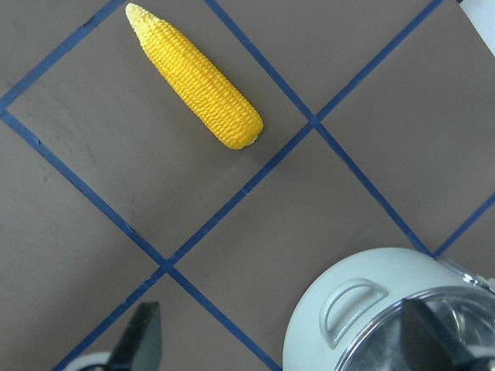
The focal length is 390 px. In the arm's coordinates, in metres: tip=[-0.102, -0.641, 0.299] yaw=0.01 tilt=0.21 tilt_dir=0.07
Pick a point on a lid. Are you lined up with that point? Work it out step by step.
Lid: at (480, 320)
Going straight down, the gripper lands at: (203, 195)
Gap right in the picture ≈ 0.282 m
Gap up in the picture ≈ -0.132 m
Picture right, in the arm's axes = (cos(yaw), sin(yaw)) = (cos(0.01), sin(0.01)) = (1.000, 0.010)
Picture up, in the arm's axes = (-sin(yaw), cos(yaw)) = (-0.010, 1.000)
Move = gap right · picture right + gap up · picture up = 0.282 · (1.000, 0.010) + (-0.132) · (-0.010, 1.000) = (0.283, -0.129) m
Target = tip + move = (-0.102, -0.641) + (0.283, -0.129) = (0.181, -0.770) m
Length of the move = √(0.283² + (-0.129)²) = 0.311 m
Lined up (within 0.02 m)? 0.311 ≥ 0.02, so no
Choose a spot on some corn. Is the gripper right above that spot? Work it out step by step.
Corn: at (207, 92)
Going straight down, the gripper lands at: (203, 195)
Gap right in the picture ≈ 0.001 m
Gap up in the picture ≈ 0.111 m
Picture right, in the arm's axes = (cos(yaw), sin(yaw)) = (cos(0.01), sin(0.01)) = (1.000, 0.010)
Picture up, in the arm's axes = (-sin(yaw), cos(yaw)) = (-0.010, 1.000)
Move = gap right · picture right + gap up · picture up = 0.001 · (1.000, 0.010) + 0.111 · (-0.010, 1.000) = (0.000, 0.111) m
Target = tip + move = (-0.102, -0.641) + (0.000, 0.111) = (-0.102, -0.530) m
Length of the move = √(0.000² + 0.111²) = 0.111 m
Lined up (within 0.02 m)? 0.111 ≥ 0.02, so no
